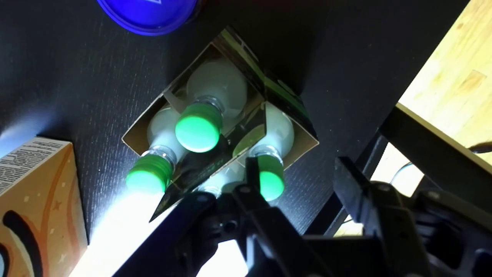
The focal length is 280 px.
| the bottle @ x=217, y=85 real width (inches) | 1.6 |
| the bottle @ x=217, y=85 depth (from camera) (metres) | 0.196 |
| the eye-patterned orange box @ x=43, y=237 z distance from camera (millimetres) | 325 |
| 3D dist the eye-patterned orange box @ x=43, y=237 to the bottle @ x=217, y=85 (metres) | 0.292 |
